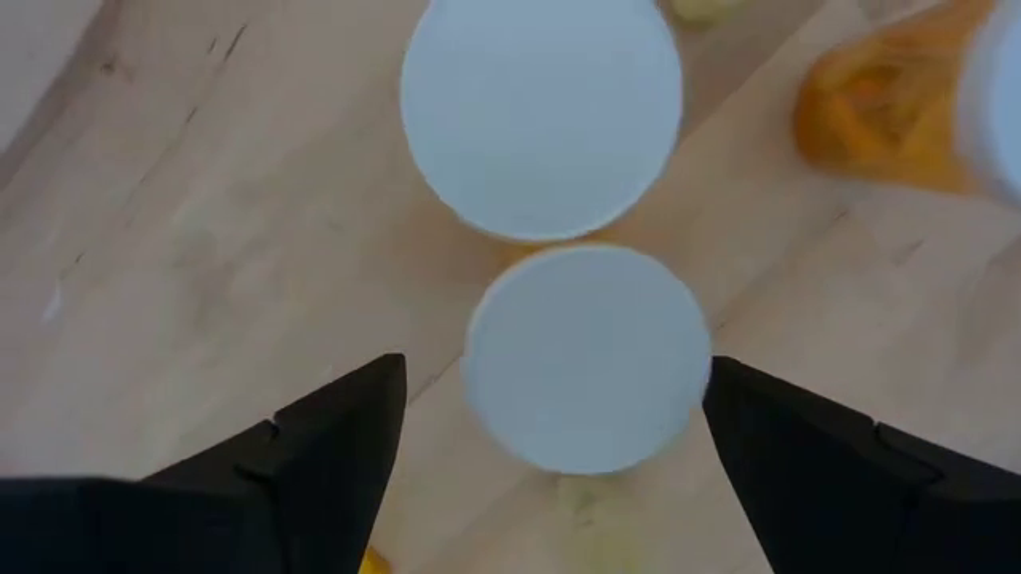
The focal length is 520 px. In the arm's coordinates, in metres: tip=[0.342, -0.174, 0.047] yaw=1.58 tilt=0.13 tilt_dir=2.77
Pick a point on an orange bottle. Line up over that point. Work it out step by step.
Orange bottle: pixel (910, 101)
Going straight down, the gripper lands at: (562, 382)
Gap right in the picture ~ 0.071 m
Gap up in the picture ~ 0.057 m
Picture right, in the arm's axes = (cos(yaw), sin(yaw)) = (cos(1.58), sin(1.58)) = (-0.009, 1.000)
Picture up, in the arm's axes = (-sin(yaw), cos(yaw)) = (-1.000, -0.009)
Move = gap right * picture right + gap up * picture up = 0.071 * (-0.009, 1.000) + 0.057 * (-1.000, -0.009) = (-0.058, 0.070) m
Target = tip + move = (0.342, -0.174) + (-0.058, 0.070) = (0.284, -0.104) m
Distance to move = sqrt((-0.058)**2 + 0.070**2) = 0.091 m
Lined up already (within 0.02 m)? 0.091 >= 0.02, so no
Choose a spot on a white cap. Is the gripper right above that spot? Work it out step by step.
White cap: pixel (586, 361)
Going straight down, the gripper lands at: (562, 382)
Gap right in the picture ~ 0.003 m
Gap up in the picture ~ 0.008 m
Picture right, in the arm's axes = (cos(yaw), sin(yaw)) = (cos(1.58), sin(1.58)) = (-0.009, 1.000)
Picture up, in the arm's axes = (-sin(yaw), cos(yaw)) = (-1.000, -0.009)
Move = gap right * picture right + gap up * picture up = 0.003 * (-0.009, 1.000) + 0.008 * (-1.000, -0.009) = (-0.008, 0.003) m
Target = tip + move = (0.342, -0.174) + (-0.008, 0.003) = (0.334, -0.171) m
Distance to move = sqrt((-0.008)**2 + 0.003**2) = 0.009 m
Lined up (within 0.02 m)? 0.009 < 0.02, so yes
